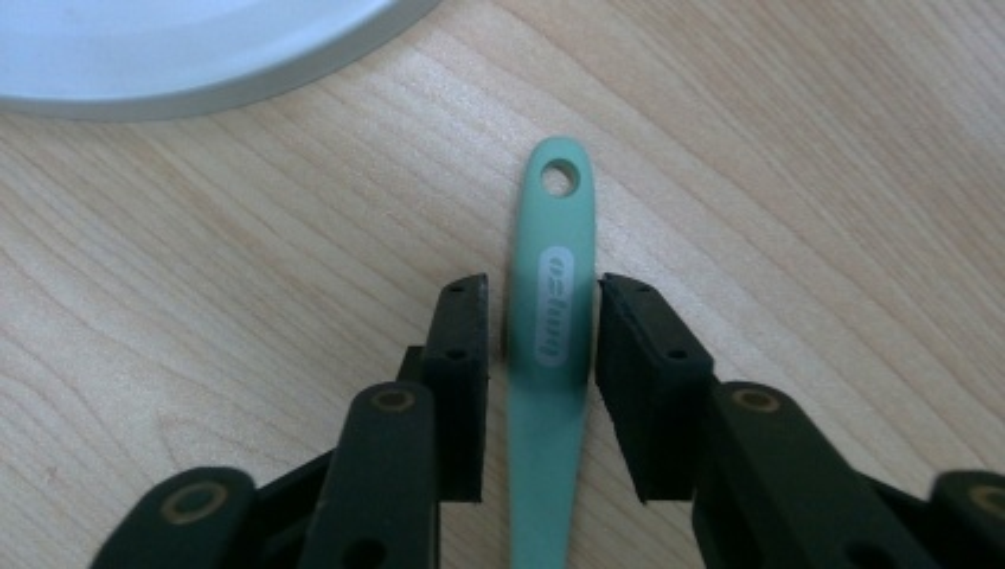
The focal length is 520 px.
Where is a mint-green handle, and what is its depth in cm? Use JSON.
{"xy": [555, 224], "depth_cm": 10.7}
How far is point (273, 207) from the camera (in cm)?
11.0
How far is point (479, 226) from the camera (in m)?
0.112
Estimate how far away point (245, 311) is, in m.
0.111
